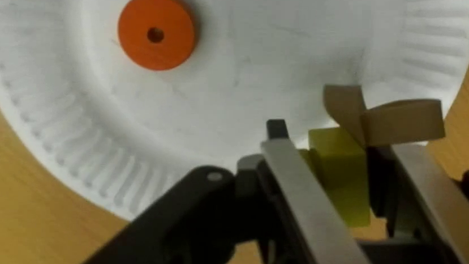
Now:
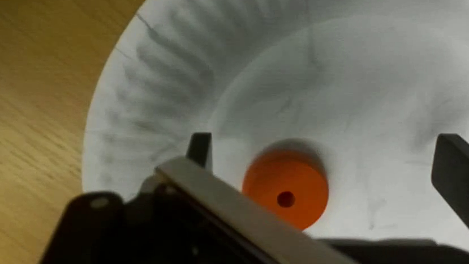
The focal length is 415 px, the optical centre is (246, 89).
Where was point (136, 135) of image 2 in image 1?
out of view
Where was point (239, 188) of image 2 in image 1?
[117, 24]
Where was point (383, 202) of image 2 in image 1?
[249, 62]
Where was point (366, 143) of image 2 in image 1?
[239, 0]
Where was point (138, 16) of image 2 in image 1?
out of view
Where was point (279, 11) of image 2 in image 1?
out of view
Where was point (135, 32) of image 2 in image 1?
out of view
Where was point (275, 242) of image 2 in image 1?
on the gripper
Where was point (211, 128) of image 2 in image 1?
out of view
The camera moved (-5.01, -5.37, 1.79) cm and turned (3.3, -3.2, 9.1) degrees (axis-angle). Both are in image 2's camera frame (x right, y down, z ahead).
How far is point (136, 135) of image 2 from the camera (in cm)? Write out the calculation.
Same point in image 1: out of view, so can't triangulate
Estimated depth: about 16.7 cm
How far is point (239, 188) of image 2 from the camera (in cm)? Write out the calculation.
Same point in image 1: (117, 24)
Lens distortion: small
With the camera's turn undone = (117, 24) rotated by (-3.3, 3.2, -9.1) degrees = (136, 68)
Parallax in y = 68 - 188 = -120 px
Pixels from centre = 68 - 89 = -21 px
Depth = (focal length * move down - pixels from centre * move ahead) / parallax = (415 * (-5.37) - (-21) * 1.79) / (-120) = (-2228.55 - (-37.59)) / (-120) = -2190.96 / (-120) = 18.3 cm
